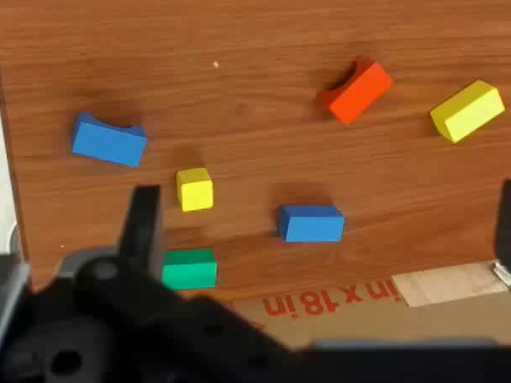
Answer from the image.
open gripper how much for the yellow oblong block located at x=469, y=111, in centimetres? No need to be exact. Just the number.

4

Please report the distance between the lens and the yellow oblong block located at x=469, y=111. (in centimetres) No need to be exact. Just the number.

64

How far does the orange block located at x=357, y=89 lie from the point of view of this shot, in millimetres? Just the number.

598

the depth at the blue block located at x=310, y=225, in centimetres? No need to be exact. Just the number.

64

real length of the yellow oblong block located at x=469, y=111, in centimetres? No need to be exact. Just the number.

7

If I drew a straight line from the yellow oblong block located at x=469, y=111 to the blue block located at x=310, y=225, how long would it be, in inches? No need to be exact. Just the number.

8

